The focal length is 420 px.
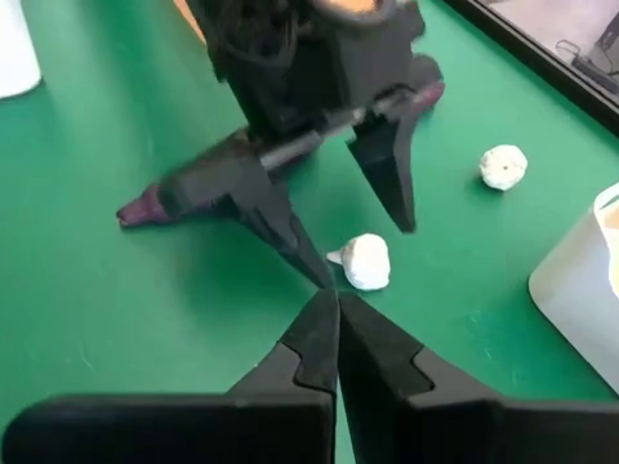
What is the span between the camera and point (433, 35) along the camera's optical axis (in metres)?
0.47

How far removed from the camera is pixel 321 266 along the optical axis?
23.7 centimetres

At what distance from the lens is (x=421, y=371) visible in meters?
0.07

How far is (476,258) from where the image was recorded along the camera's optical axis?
0.978 feet

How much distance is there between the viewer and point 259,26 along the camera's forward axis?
202 millimetres

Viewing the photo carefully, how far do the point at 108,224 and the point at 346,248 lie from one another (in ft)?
0.51

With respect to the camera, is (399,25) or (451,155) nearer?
(399,25)

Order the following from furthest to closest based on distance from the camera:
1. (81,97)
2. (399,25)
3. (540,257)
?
1. (81,97)
2. (540,257)
3. (399,25)

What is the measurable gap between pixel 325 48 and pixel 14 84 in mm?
286

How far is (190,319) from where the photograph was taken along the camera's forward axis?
0.24 metres

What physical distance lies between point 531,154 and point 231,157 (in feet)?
0.97

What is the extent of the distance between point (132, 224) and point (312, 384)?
241 millimetres

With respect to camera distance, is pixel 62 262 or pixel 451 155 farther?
pixel 451 155

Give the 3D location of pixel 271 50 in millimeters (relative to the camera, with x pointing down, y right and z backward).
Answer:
(-88, -19, -203)

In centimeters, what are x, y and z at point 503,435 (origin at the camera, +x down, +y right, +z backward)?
(1.8, 1.7, -3.6)

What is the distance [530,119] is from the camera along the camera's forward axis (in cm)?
40.5

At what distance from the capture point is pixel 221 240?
0.911ft
